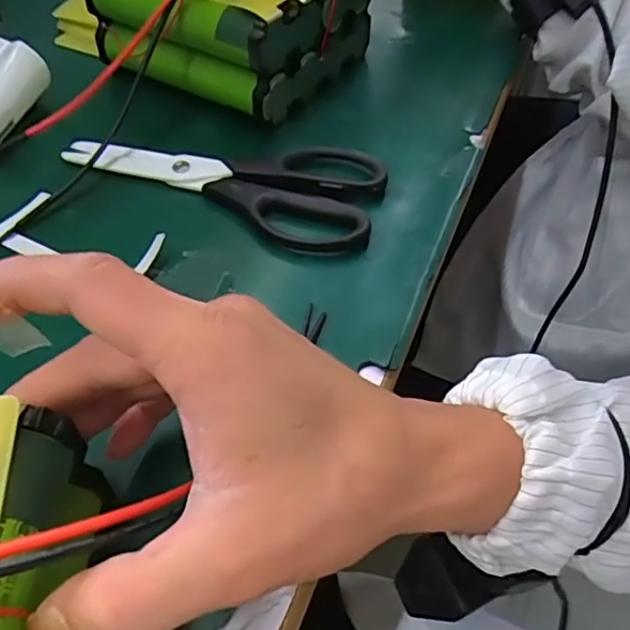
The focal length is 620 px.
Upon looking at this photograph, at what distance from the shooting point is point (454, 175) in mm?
363

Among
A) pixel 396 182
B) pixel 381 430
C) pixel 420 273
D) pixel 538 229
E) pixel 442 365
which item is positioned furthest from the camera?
pixel 442 365

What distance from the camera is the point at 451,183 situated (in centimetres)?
35.9

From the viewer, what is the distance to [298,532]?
16.1cm

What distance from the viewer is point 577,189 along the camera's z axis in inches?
22.46

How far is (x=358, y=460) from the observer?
173 millimetres

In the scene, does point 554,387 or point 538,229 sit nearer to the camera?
point 554,387

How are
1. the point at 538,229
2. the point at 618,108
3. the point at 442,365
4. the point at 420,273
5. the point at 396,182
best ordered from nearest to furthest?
1. the point at 420,273
2. the point at 396,182
3. the point at 618,108
4. the point at 538,229
5. the point at 442,365

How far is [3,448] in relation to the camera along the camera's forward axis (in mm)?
172

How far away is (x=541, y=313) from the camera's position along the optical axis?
23.02 inches

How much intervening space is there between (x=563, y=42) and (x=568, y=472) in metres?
0.351

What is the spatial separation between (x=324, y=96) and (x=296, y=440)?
314 mm

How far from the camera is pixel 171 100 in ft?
1.396

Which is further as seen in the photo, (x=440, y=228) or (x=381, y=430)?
(x=440, y=228)

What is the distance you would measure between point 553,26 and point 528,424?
35.2 cm

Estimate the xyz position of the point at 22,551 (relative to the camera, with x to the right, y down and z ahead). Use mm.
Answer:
(-71, 57, 156)

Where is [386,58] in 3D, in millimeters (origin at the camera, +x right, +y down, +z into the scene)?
(54, -194, 461)

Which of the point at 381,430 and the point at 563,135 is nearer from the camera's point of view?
the point at 381,430

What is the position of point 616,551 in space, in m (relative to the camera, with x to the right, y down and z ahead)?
(0.119, 0.093, 0.241)

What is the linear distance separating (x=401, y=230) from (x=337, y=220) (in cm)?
3.6

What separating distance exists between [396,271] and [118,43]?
25.2 cm

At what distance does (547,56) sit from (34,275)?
419 millimetres

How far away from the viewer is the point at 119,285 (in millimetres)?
170
